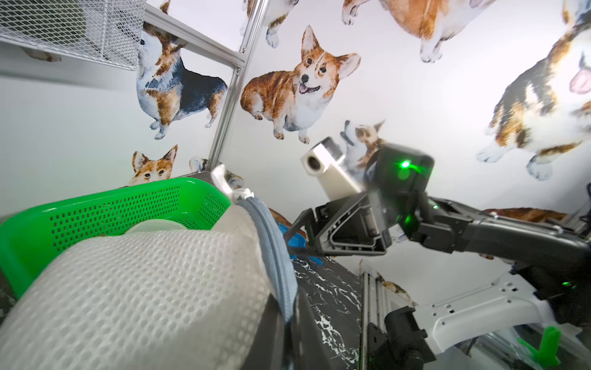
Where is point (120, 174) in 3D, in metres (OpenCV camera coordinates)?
(-0.460, -0.017, 0.562)

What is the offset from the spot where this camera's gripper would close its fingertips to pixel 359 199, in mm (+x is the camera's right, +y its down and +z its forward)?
(86, -29, 157)

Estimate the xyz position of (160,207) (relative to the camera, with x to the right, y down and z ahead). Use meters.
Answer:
(-0.325, 0.064, 0.523)

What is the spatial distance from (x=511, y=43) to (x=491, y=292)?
538mm

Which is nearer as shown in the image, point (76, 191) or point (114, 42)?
point (114, 42)

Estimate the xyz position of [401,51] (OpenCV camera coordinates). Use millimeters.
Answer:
(317, -341, 582)

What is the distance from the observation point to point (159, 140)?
619 millimetres

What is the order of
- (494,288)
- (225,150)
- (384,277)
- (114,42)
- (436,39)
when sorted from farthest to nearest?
(225,150) > (384,277) > (436,39) > (494,288) > (114,42)

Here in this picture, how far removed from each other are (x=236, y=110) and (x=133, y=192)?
472mm

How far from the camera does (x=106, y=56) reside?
0.997ft

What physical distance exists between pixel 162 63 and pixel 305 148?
18.60 inches

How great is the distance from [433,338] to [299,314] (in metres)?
0.47

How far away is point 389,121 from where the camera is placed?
63.2cm

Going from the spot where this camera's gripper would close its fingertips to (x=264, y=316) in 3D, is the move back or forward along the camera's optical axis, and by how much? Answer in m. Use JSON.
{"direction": "back", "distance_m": 0.025}

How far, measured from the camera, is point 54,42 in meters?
0.26

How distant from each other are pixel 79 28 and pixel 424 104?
73.6cm

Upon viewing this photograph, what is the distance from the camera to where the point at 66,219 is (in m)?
0.36

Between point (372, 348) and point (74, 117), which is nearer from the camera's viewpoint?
point (74, 117)

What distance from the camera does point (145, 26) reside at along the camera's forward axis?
44.7 centimetres

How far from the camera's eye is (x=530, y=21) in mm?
476

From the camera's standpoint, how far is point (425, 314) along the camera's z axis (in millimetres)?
417

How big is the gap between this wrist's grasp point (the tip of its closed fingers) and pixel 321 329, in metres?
0.48

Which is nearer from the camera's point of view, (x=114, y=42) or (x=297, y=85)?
(x=114, y=42)

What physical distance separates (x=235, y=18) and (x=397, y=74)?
51.3 centimetres

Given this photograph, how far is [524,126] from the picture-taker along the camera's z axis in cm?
51.8

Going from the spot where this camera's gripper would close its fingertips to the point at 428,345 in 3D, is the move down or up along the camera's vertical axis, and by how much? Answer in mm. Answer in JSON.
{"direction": "down", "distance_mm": 244}

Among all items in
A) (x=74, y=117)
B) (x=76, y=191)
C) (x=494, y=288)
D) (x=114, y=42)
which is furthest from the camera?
(x=76, y=191)
